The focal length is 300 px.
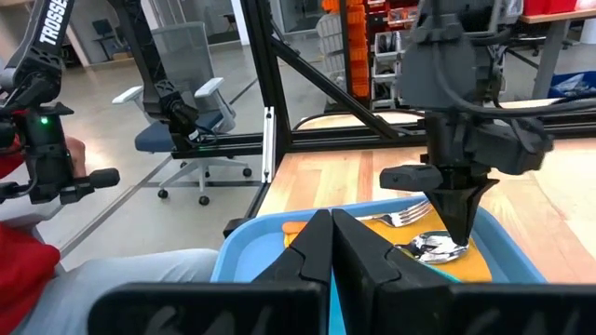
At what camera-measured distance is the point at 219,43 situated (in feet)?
16.718

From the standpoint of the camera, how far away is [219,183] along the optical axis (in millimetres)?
2183

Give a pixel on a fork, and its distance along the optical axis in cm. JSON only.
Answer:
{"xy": [406, 216], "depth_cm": 40.7}

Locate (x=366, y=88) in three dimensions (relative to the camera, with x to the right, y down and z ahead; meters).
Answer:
(0.555, -0.667, 2.497)

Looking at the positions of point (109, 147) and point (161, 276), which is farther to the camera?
point (109, 147)

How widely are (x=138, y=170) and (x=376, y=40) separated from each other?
7.258ft

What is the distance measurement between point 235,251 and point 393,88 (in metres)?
1.986

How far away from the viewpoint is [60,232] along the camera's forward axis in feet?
6.556

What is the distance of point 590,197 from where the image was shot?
0.397 m

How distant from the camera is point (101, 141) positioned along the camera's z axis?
334.7 cm

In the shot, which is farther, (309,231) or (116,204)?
(116,204)

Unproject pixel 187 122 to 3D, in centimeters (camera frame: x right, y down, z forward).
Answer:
(-25.6, -10.6, 68.0)

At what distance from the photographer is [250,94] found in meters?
3.467

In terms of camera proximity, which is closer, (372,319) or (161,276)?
(372,319)

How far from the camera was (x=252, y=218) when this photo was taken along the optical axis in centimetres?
47.7

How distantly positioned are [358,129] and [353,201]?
0.201 m

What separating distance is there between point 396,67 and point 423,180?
195.4 centimetres

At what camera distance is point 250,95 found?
11.284ft
